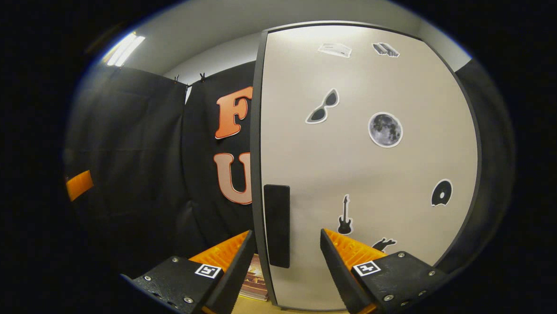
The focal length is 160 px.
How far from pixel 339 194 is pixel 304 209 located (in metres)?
0.052

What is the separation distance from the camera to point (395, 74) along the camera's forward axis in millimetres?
136

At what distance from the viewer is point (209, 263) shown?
2.96 inches

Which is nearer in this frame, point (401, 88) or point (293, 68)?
point (401, 88)

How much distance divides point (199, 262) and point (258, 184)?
0.140 metres

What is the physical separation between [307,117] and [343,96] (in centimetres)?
5.9

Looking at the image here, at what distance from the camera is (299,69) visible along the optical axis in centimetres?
18.8

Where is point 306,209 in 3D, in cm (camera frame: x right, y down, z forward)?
(3.6, 7.7, 18.4)

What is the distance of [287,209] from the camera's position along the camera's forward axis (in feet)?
0.539

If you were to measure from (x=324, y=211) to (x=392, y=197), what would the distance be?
0.090 m

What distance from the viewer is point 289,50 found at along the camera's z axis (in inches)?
7.69

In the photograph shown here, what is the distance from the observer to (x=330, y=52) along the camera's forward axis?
0.171 metres

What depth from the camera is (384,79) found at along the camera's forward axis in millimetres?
144

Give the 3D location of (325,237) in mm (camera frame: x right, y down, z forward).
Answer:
(45, 87, 120)

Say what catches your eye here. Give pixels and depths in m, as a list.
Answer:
- dark vertical handle (277, 225): 0.171 m
- cabinet door (369, 168): 0.156 m

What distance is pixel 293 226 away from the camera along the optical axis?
191 mm
